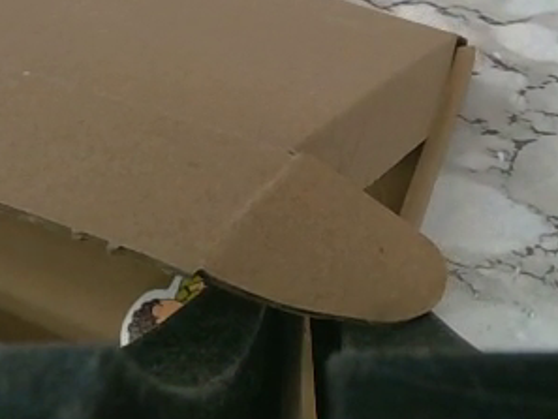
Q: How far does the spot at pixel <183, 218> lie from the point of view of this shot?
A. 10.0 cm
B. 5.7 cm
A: A.
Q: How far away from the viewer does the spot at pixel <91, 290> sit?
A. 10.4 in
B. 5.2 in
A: A.
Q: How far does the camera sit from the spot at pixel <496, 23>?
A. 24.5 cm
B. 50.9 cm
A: A.
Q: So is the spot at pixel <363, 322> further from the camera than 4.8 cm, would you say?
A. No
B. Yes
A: B.
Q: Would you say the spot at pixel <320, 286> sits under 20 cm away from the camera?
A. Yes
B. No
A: A.
